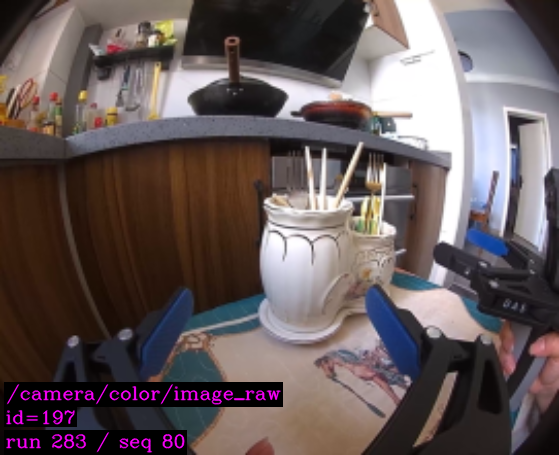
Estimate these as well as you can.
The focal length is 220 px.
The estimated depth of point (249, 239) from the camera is 0.493 metres.
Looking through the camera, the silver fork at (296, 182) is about 0.235 metres away.
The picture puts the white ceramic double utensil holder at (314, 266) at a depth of 0.175 metres.
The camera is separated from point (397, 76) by 0.965 metres.
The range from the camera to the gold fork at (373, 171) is 0.303 metres.
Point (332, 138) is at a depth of 0.485 metres.
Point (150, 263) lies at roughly 0.404 metres from the camera.
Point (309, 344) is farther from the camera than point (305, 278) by 0.038 metres.
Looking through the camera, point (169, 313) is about 0.082 metres away.
